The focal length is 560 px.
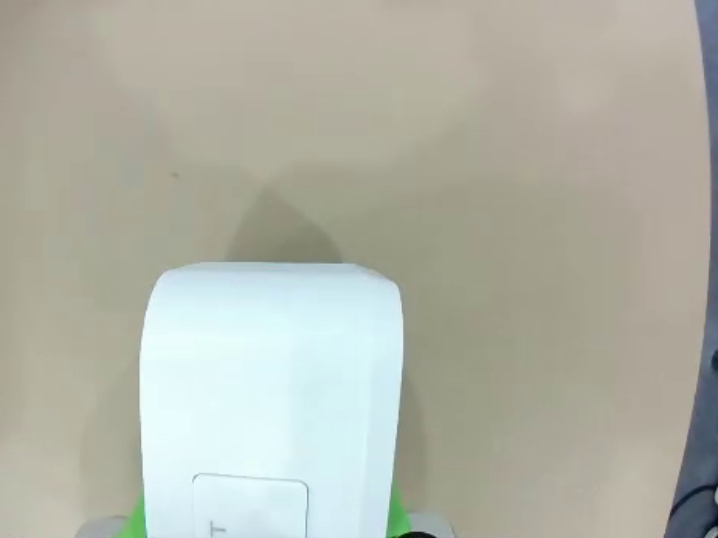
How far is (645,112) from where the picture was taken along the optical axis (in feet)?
0.590

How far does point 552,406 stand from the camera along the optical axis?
0.179 metres

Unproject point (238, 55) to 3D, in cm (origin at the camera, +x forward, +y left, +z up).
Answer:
(16.5, 3.7, 6.7)

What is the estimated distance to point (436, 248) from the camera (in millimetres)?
173

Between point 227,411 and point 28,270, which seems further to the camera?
point 28,270

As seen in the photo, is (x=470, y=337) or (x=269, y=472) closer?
(x=269, y=472)

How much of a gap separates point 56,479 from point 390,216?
14.2 cm

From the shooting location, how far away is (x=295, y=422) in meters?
0.091

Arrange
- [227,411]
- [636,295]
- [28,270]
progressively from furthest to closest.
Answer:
[636,295] > [28,270] > [227,411]

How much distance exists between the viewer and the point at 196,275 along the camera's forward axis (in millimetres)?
98

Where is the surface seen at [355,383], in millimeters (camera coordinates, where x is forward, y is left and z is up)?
(92, 0, -19)

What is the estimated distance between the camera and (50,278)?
16.1 cm

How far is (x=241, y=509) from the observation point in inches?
3.55

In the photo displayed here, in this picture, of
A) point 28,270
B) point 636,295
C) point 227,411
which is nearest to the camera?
point 227,411

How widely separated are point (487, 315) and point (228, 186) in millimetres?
90

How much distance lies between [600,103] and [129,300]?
169 millimetres

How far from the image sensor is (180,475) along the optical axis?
0.090 meters

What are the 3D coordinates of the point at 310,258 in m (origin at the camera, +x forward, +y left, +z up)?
(0.170, 0.014, 0.003)

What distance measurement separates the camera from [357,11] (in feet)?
0.553

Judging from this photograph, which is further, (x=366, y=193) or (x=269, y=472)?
(x=366, y=193)

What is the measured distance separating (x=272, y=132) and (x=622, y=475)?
170mm

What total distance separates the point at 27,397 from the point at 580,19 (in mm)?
230

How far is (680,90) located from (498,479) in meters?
0.156
